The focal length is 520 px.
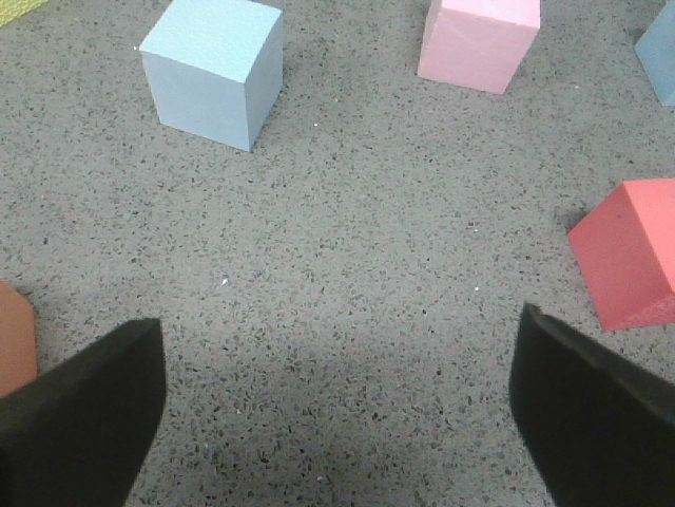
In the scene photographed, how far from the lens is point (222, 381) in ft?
0.846

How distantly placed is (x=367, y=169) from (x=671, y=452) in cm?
27.1

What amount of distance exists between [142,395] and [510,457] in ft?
0.715

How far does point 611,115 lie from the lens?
1.217 ft

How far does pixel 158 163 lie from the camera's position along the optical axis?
313 millimetres

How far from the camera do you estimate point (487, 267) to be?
0.995 ft

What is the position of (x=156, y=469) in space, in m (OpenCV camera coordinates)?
(-0.083, 0.109, 0.237)

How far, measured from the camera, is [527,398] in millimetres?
98

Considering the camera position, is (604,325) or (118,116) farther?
(118,116)

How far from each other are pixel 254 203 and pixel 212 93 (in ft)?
0.216

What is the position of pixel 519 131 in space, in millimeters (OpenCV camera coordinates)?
(124, -67, 355)

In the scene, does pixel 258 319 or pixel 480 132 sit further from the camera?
pixel 480 132

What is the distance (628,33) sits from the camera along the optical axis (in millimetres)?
415

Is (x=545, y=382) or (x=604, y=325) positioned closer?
(x=545, y=382)

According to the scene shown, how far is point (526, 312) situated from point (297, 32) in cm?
32.5

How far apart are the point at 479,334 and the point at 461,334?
10 millimetres

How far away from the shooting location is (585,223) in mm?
300

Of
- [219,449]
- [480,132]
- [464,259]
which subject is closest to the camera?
[219,449]

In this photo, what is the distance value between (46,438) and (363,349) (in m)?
0.214

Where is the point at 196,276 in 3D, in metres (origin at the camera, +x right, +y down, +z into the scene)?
(-0.077, 0.025, 0.282)

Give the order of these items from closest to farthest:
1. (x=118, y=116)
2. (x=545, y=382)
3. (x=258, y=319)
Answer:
(x=545, y=382)
(x=258, y=319)
(x=118, y=116)

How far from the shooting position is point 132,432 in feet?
0.292

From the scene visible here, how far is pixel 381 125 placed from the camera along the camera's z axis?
0.345 meters
